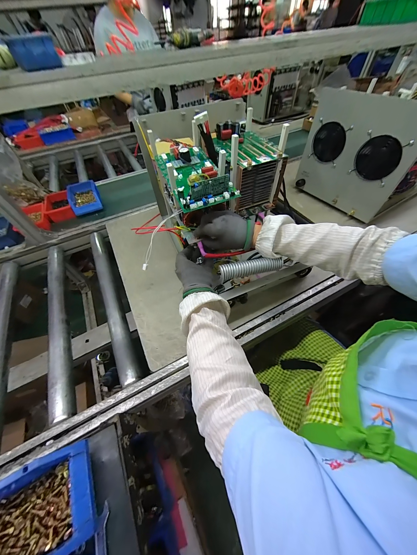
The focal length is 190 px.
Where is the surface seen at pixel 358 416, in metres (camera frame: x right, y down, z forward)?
(0.146, 0.136, 0.184)

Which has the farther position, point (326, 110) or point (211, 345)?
point (326, 110)

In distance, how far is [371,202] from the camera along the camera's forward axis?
1.971 feet

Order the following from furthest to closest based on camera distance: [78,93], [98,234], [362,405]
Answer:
[98,234]
[78,93]
[362,405]

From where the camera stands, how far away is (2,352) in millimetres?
480

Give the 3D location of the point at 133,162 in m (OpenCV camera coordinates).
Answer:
(-0.439, -0.679, 1.112)

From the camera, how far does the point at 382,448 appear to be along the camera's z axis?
140 mm

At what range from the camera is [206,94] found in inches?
44.90

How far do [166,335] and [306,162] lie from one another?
775mm

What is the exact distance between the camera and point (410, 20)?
83.4 centimetres

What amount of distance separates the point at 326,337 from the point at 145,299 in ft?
1.76

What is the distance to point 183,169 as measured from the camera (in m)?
0.43

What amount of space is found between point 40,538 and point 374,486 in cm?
43.7

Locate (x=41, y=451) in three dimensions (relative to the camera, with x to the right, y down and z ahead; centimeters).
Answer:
(-30.0, 31.5, 34.0)

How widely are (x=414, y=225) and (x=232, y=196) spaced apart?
0.70 meters

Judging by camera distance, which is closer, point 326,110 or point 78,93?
point 78,93

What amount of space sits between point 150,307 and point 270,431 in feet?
1.26

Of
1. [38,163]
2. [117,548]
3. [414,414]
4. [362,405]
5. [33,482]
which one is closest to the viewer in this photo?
[414,414]

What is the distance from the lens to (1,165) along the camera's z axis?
2.329ft

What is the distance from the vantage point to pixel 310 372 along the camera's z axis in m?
0.48

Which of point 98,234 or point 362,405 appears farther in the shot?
point 98,234

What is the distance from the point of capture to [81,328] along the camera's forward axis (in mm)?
1225

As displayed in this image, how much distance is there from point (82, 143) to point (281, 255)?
5.149 ft
